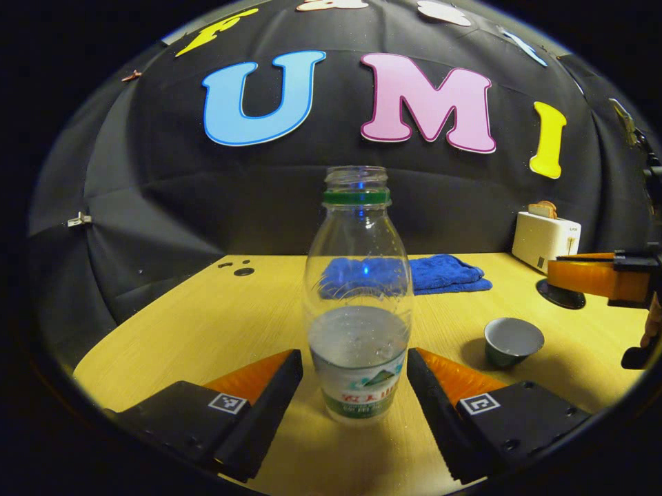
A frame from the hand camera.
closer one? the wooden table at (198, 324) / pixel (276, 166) the wooden table at (198, 324)
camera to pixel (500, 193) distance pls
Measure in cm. 44.8cm
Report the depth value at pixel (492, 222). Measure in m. 0.485m
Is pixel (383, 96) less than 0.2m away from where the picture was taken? no
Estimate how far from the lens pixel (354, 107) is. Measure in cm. 37.7cm
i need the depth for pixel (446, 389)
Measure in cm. 8.0cm
